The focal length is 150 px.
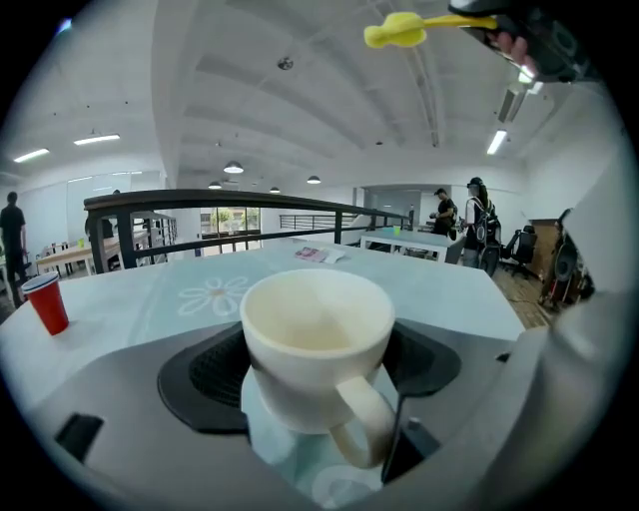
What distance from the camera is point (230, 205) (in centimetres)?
64.4

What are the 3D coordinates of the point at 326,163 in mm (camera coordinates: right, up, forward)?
(434, 3789, 6007)

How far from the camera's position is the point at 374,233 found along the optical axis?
1.510m

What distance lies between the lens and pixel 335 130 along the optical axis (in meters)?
3.856

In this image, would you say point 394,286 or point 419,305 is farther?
point 394,286

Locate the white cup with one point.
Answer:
[317, 344]

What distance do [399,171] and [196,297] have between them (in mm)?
5956

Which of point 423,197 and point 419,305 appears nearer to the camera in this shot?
point 419,305

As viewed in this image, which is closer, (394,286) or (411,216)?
(394,286)

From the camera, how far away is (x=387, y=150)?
451.2 centimetres

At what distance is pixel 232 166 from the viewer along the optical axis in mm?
3137

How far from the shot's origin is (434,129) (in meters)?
2.584

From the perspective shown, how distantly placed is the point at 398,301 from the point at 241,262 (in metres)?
0.432

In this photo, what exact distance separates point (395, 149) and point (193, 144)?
262.43 inches

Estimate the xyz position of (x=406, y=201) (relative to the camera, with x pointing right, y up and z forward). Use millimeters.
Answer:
(3362, 1827, 4984)

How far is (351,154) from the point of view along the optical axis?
531.0cm

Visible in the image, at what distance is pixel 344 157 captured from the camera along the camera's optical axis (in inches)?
216.71
